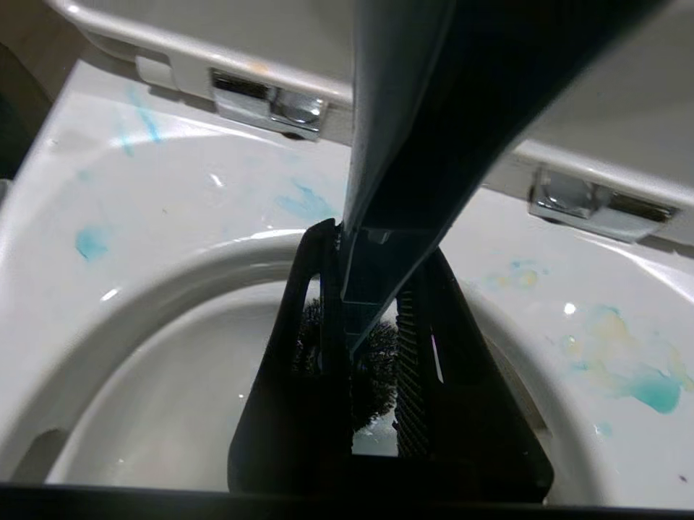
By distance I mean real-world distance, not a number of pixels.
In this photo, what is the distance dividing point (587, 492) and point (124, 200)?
0.889ft

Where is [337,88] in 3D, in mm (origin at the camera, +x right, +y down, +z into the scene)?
(-5, -81, 222)

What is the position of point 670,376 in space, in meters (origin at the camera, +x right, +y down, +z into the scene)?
(0.154, 0.056, 0.229)

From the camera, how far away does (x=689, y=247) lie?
24.8 centimetres

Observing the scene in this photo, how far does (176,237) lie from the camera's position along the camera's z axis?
0.233 metres

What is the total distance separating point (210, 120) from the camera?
0.817 feet

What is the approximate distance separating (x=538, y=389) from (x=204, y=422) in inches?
8.85

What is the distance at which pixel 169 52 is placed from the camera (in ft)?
0.719

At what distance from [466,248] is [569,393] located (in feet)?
0.276

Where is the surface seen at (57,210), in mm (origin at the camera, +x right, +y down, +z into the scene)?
(-148, -25, 229)

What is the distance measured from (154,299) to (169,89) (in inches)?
4.57

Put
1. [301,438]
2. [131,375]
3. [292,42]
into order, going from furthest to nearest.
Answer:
[131,375]
[292,42]
[301,438]

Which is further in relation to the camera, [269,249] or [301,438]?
[269,249]

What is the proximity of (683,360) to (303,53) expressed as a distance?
0.233 m

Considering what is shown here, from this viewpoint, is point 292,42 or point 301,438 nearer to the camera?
point 301,438

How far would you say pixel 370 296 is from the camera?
0.096 meters

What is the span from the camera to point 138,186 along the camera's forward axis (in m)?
0.236

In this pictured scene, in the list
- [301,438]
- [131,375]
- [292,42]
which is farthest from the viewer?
[131,375]

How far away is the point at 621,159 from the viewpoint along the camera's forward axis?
0.707ft

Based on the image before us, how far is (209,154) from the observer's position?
243 mm

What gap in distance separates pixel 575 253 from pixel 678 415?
0.287ft

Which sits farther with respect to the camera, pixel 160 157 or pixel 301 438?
pixel 160 157

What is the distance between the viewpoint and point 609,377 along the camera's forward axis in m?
0.226
